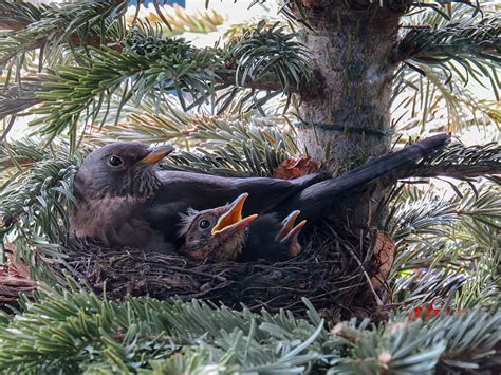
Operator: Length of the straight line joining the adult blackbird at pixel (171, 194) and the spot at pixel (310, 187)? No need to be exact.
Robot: approx. 86 mm
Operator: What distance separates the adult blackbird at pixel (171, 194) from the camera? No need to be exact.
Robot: approx. 590 mm
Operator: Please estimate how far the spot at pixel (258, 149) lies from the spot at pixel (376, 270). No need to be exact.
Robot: approx. 107 mm
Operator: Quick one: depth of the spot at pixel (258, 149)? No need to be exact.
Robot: approx. 599 mm
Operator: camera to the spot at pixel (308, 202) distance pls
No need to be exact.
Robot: approx. 553 mm
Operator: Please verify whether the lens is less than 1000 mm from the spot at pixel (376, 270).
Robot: yep
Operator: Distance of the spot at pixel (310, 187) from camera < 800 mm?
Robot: yep
